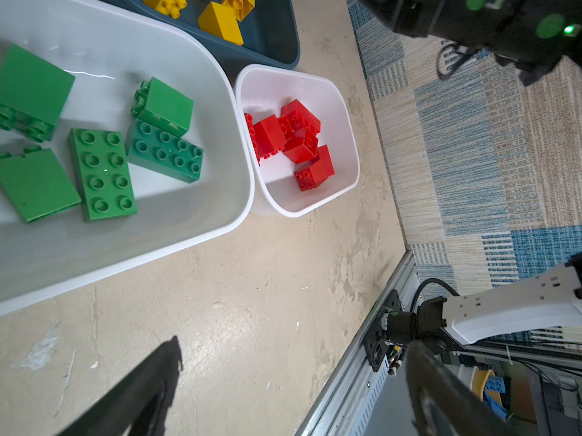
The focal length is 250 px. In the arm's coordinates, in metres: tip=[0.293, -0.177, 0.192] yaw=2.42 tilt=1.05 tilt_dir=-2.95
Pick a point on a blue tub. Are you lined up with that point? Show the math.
Blue tub: at (268, 29)
Where the gripper would land, going straight down: (136, 323)
Offset right in the picture ≈ 0.106 m
Offset up in the picture ≈ 0.369 m
Picture right, in the arm's axes = (cos(yaw), sin(yaw)) = (cos(2.42), sin(2.42)) = (-0.751, 0.661)
Picture up, in the arm's axes = (-sin(yaw), cos(yaw)) = (-0.661, -0.751)
Move = offset right × picture right + offset up × picture up = 0.106 × (-0.751, 0.661) + 0.369 × (-0.661, -0.751) = (-0.324, -0.207) m
Target = tip + move = (0.293, -0.177) + (-0.324, -0.207) = (-0.031, -0.384) m
Length of the move = √((-0.324)² + (-0.207)²) = 0.384 m
Lined up (within 0.02 m)? 0.384 ≥ 0.02, so no
